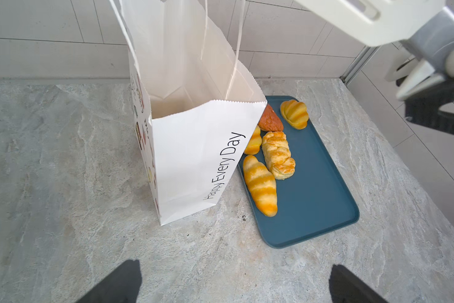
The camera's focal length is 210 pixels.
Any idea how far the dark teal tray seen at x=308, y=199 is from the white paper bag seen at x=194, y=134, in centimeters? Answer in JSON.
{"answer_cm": 38.2}
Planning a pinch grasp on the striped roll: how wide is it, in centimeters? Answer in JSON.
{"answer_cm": 6.1}
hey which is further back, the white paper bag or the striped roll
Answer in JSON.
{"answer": "striped roll"}
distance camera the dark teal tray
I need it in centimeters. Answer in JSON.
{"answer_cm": 48.9}
